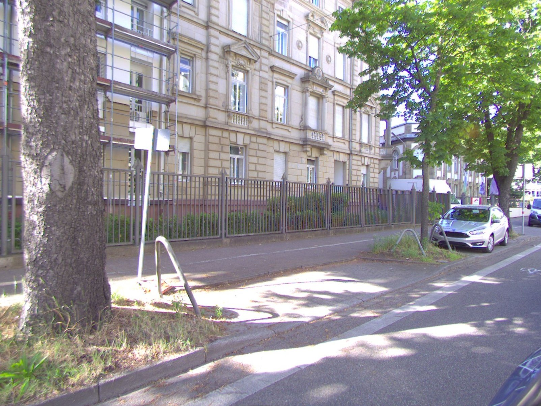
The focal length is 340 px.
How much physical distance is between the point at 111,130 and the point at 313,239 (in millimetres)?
8176

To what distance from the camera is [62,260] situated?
677 centimetres

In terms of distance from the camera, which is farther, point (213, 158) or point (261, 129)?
point (261, 129)

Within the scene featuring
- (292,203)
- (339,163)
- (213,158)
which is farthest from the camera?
(339,163)

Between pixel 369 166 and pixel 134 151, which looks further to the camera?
pixel 369 166

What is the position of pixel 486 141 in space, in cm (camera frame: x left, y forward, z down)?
(-1214, 1930, -335)

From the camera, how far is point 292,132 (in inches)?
801

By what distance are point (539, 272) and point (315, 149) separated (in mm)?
15198

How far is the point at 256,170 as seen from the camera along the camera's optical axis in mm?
18151

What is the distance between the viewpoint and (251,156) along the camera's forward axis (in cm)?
1780

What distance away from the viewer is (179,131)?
49.6ft

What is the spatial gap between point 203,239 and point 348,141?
1776 cm

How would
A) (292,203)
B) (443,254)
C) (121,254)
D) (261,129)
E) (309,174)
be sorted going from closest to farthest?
1. (121,254)
2. (443,254)
3. (292,203)
4. (261,129)
5. (309,174)

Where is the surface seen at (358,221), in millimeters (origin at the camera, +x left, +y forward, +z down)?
(-3998, 15346, 812)

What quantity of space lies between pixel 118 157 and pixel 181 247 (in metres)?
6.49

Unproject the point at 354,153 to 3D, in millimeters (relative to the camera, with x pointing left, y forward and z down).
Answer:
(-6127, 24744, -3506)

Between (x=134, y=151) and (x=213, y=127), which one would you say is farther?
(x=213, y=127)

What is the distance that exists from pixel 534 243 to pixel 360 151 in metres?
13.2

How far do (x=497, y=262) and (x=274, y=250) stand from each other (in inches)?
234

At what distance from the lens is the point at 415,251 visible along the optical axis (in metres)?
8.94

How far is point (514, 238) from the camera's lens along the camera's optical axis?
14.6m

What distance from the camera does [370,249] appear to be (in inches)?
396

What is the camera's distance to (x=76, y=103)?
9.89ft
